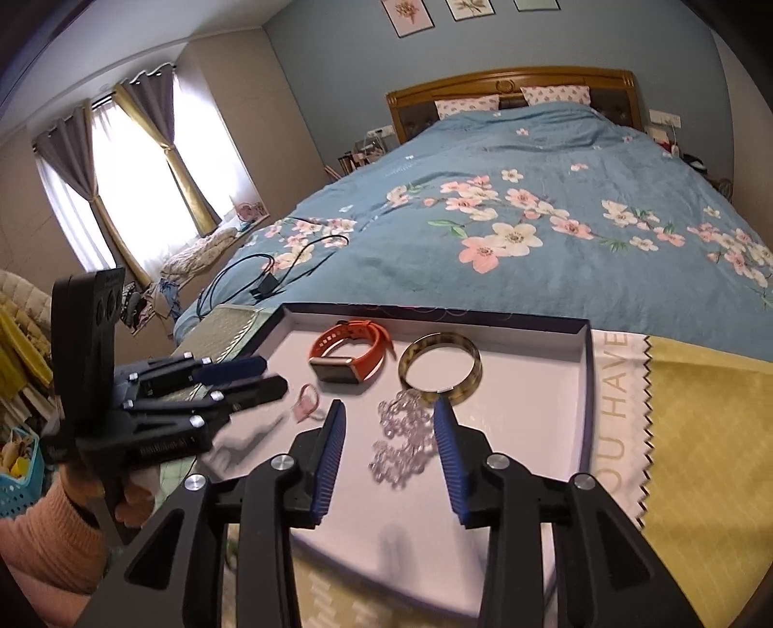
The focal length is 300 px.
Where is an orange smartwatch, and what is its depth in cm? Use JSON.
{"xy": [334, 369], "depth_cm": 23.1}
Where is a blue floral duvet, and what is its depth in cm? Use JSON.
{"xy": [556, 210], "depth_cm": 51.4}
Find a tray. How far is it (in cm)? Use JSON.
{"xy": [532, 404], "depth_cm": 17.5}
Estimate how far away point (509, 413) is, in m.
0.18
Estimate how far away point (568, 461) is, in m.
0.14
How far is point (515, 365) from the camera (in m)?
0.20
